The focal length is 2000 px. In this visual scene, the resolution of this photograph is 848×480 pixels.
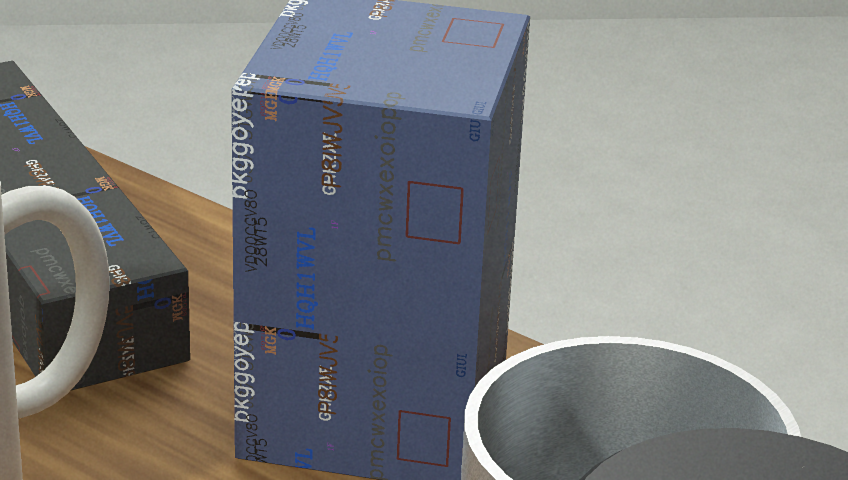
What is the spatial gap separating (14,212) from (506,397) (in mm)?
157

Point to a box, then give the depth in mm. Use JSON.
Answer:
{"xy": [373, 231], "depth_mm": 567}

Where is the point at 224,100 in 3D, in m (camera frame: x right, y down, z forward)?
(-0.273, -0.191, 2.732)

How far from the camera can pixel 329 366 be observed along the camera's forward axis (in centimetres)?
59.2

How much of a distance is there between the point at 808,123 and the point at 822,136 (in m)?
0.040

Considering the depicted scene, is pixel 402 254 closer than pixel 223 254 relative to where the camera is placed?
Yes

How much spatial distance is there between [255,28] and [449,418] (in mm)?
2394

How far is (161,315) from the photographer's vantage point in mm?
648

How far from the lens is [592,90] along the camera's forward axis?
2.806 meters

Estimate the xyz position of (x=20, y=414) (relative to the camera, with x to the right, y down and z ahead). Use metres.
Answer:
(-0.119, 0.052, 0.590)

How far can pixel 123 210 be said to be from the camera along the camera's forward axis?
67.6cm

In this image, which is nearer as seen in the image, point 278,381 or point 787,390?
point 278,381

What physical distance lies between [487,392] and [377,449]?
0.129 meters

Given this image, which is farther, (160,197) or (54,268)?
(160,197)

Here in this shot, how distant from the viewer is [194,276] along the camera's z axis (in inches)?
27.94

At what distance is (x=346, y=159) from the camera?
1.827 feet

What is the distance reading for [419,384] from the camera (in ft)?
1.933

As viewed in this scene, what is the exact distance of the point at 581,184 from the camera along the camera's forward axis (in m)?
2.561
